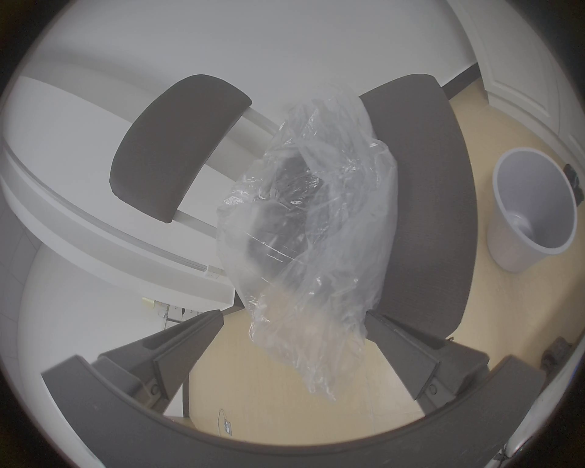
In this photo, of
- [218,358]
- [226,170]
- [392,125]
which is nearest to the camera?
[392,125]

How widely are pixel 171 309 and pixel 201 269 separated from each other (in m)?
1.414

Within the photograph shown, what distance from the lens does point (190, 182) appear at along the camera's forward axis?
0.979 feet

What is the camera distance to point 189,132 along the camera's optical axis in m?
0.268

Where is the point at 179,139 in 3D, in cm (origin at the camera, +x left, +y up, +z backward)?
(24.1, 20.3, -26.0)

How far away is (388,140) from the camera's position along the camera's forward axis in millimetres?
151

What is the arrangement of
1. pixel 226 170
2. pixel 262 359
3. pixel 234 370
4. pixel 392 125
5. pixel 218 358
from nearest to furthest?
pixel 392 125 < pixel 226 170 < pixel 262 359 < pixel 234 370 < pixel 218 358

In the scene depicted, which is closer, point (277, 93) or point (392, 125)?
point (392, 125)

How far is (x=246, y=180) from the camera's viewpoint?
0.875 feet

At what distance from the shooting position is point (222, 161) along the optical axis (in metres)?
0.471

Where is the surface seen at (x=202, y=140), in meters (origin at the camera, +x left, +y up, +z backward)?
(0.199, 0.209, -0.286)

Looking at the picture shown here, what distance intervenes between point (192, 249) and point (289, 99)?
0.828m

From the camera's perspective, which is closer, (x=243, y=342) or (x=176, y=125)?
(x=176, y=125)

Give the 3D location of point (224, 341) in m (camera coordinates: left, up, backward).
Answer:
(0.574, -0.903, -1.103)

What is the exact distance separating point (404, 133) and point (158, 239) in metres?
0.963

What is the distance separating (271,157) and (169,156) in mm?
217

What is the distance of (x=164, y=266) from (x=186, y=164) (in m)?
0.849

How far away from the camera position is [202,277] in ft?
3.087

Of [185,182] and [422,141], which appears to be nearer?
[422,141]

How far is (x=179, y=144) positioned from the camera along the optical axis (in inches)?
10.30

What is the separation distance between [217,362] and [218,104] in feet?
5.531

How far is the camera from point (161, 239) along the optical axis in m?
0.649

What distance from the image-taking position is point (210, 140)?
0.973ft
